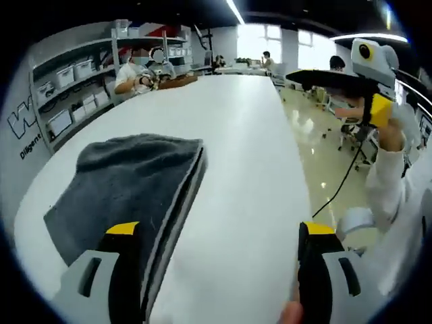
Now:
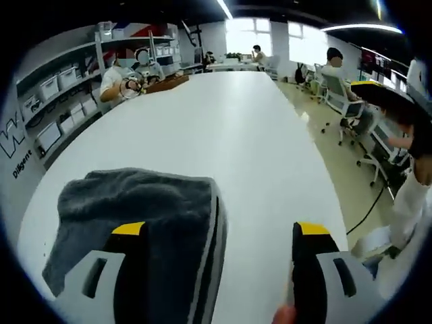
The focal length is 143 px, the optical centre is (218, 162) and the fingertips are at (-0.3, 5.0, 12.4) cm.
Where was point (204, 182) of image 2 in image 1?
[195, 140]
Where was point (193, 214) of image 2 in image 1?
[183, 153]
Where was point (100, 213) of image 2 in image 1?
[114, 161]
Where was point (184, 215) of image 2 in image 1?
[176, 153]
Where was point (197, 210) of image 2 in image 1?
[187, 152]
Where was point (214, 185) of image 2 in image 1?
[202, 143]
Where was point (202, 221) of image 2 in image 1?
[189, 156]
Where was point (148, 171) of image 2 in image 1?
[157, 135]
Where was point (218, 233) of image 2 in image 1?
[198, 167]
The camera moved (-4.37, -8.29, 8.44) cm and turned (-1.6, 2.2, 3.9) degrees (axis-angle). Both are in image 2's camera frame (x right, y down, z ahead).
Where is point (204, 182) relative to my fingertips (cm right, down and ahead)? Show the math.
In image 1: (195, 140)
Lens distortion: small
With the camera's turn undone = (195, 140) rotated by (1.6, -2.2, -3.9) degrees = (188, 138)
Disparity in y = 138 - 182 = -44 px
Pixels from centre = 138 - 162 = -24 px
Depth = (focal length · move down - pixels from centre · move ahead) / disparity = (143 · (-8.29) - (-24) · 8.44) / (-44) = (-1185.47 - (-202.56)) / (-44) = -982.91 / (-44) = 22.3 cm
Right of the camera = (x - centre x) · depth / focal length = (204 - 218) · 22.3 / 143 = -2.2 cm
Down from the camera = (y - centre y) · depth / focal length = (182 - 162) · 22.3 / 143 = 3.1 cm
From the fingertips = (right, down, depth) - fingertips = (-2.2, 3.1, 22.3) - (-0.3, 5.0, 12.4) = (-1.9, -1.9, 9.9) cm
If I closed now, would that point be between the fingertips? no
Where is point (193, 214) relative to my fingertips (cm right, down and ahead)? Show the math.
In image 1: (183, 153)
Lens distortion: small
With the camera's turn undone = (183, 153) rotated by (1.6, -2.2, -3.9) degrees = (176, 151)
Disparity in y = 151 - 214 = -63 px
Pixels from centre = 151 - 162 = -11 px
Depth = (focal length · move down - pixels from centre · move ahead) / disparity = (143 · (-8.29) - (-11) · 8.44) / (-63) = (-1185.47 - (-92.84)) / (-63) = -1092.63 / (-63) = 17.3 cm
Right of the camera ≈ -3.3 cm
Down from the camera ≈ 6.8 cm
From the fingertips = (right, down, depth) - fingertips = (-3.3, 6.8, 17.3) - (-0.3, 5.0, 12.4) = (-3.0, 1.8, 4.9) cm
If I closed now, would that point be between the fingertips? no
